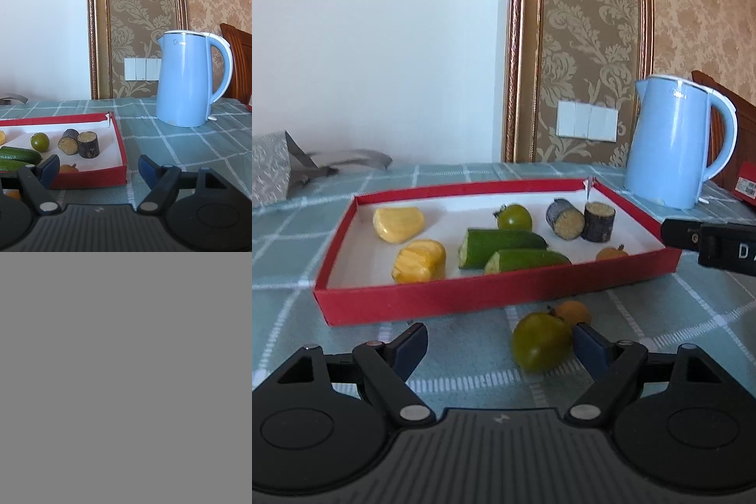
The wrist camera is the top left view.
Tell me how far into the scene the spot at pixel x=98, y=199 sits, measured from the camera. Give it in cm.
20.3
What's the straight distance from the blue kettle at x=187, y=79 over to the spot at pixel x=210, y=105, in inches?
3.8
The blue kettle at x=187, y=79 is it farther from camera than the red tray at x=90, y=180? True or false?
true
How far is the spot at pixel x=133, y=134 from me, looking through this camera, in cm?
36.9
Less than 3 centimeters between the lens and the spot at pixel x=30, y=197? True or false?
false
